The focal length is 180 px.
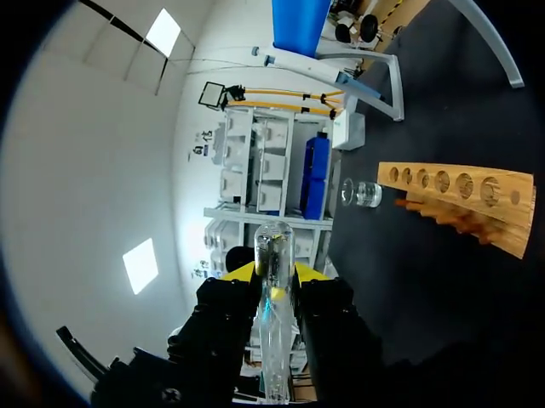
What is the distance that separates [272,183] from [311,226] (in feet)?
2.040

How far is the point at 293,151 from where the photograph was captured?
7.509 feet

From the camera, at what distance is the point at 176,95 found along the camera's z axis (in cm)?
205.0

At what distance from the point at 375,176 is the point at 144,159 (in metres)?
2.335

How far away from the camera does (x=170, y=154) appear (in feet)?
7.539

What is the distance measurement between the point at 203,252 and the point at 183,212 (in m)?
0.706

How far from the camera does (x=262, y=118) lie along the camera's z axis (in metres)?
2.077

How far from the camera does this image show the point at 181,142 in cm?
230.4

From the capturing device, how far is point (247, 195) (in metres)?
2.092

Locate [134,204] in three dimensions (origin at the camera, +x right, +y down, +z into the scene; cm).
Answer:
(-168.7, 6.9, 164.7)

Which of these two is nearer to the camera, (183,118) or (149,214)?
(149,214)

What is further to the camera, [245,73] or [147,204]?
[245,73]

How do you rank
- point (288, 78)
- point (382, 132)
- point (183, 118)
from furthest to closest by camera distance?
point (183, 118)
point (288, 78)
point (382, 132)

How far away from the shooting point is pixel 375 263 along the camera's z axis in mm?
350

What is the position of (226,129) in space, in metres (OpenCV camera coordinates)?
(-0.519, -0.730, 1.753)

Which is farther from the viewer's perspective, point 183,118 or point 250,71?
point 183,118

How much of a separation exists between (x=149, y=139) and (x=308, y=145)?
2020 mm

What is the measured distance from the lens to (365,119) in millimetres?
447

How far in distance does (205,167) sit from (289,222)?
1394mm

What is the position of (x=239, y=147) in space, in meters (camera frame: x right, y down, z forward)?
(-0.384, -0.540, 1.819)

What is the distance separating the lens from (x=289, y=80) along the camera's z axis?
206.8cm

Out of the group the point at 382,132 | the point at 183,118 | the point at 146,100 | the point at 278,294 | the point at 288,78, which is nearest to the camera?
the point at 278,294

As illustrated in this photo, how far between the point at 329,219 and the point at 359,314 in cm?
164.4
